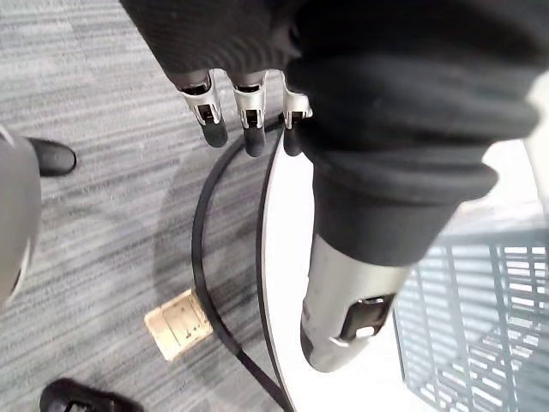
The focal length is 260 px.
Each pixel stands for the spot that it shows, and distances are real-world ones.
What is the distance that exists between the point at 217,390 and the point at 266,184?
1.871 feet

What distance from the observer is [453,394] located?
0.277m

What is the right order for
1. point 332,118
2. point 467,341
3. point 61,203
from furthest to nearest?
point 61,203 → point 467,341 → point 332,118

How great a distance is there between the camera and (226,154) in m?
0.672

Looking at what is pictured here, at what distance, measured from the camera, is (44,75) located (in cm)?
51.0

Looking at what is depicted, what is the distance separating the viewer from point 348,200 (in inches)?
2.44

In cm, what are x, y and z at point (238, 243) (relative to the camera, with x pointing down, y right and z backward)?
(7.7, -11.4, -67.5)

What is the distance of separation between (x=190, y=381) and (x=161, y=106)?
64.1 centimetres

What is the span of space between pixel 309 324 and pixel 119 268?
0.578 metres

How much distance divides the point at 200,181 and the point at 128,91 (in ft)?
0.808

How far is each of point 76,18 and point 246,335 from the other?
812 mm

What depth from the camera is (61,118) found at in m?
0.519

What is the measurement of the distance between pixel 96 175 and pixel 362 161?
63.2 centimetres

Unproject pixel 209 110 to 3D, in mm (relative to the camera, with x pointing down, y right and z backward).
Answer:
(-60, -42, -152)

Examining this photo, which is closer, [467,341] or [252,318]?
[467,341]

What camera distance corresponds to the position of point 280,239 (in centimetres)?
28.9

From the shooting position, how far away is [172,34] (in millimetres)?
72

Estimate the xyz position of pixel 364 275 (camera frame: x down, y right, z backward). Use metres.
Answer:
(0.017, 0.022, -0.070)

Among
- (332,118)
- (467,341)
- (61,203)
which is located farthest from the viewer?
(61,203)

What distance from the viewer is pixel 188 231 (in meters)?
0.618

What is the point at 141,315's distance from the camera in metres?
0.559

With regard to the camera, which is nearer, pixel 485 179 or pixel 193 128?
pixel 485 179
